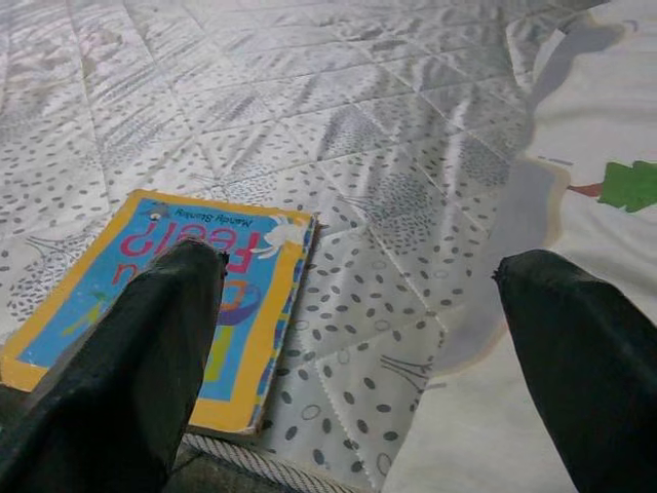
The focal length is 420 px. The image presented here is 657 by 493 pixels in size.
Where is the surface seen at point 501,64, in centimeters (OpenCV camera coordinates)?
(26.2, -27.1, 63.1)

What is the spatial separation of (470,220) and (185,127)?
0.330m

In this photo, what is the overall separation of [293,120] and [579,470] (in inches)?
18.49

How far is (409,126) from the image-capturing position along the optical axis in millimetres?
496

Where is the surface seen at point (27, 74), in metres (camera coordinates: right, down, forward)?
(-0.419, -0.235, 0.583)

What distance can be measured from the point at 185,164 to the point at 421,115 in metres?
0.285

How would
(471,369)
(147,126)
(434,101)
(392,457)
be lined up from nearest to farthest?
1. (471,369)
2. (392,457)
3. (147,126)
4. (434,101)

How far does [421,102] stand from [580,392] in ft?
1.697

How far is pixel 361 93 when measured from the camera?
21.64 inches

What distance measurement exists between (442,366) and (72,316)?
0.248 m

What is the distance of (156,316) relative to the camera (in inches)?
2.59

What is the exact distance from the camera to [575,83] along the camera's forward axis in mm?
315

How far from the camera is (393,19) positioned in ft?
2.476

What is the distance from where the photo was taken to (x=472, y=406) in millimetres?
199

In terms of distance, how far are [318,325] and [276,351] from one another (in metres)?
0.040

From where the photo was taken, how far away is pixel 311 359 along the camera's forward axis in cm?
28.1

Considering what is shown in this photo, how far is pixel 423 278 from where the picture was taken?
13.18 inches

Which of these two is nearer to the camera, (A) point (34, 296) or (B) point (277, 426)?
(B) point (277, 426)

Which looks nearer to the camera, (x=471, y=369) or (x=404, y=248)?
(x=471, y=369)

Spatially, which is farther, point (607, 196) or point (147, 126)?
point (147, 126)

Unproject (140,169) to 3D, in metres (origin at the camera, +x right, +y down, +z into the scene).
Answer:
(-0.191, -0.074, 0.423)

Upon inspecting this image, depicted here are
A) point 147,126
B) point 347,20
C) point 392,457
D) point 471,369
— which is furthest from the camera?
point 347,20

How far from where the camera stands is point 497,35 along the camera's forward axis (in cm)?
71.3
